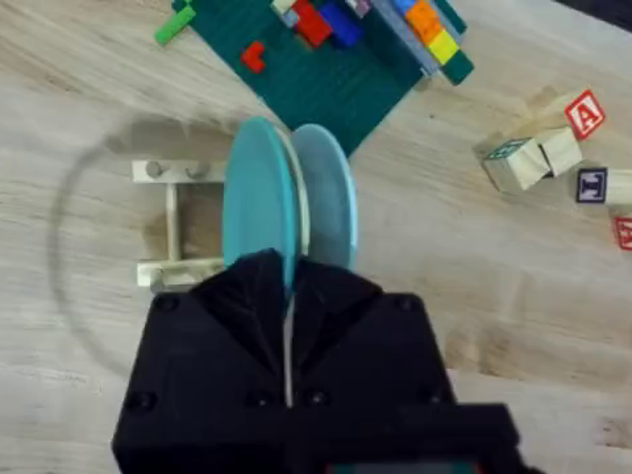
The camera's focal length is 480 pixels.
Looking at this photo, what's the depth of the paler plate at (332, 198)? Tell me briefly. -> Seen from the camera, the paler plate at (332, 198) lies at a depth of 251 mm.
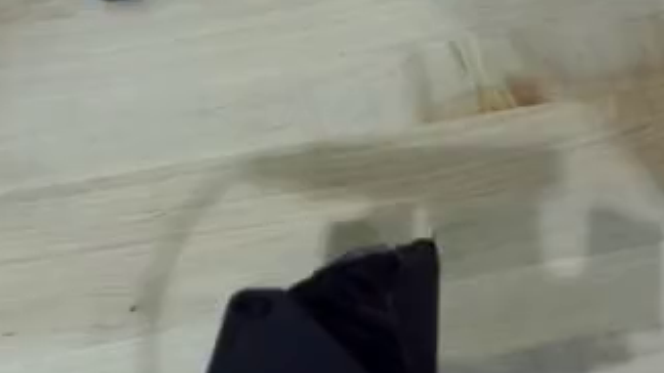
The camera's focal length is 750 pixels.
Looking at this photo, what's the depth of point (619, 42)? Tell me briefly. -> Seen from the camera, point (619, 42) lies at a depth of 420 mm.
